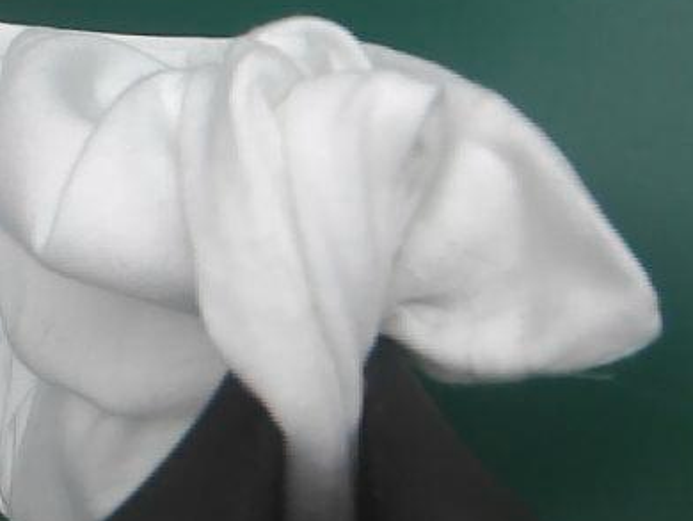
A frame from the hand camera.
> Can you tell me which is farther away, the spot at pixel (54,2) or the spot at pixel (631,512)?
the spot at pixel (54,2)
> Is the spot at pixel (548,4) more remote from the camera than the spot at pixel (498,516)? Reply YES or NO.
YES
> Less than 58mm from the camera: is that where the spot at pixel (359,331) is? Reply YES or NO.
NO
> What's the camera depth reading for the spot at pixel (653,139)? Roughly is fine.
210mm
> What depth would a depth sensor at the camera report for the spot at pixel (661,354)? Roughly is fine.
210mm
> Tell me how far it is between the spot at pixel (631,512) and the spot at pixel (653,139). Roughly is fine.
86mm
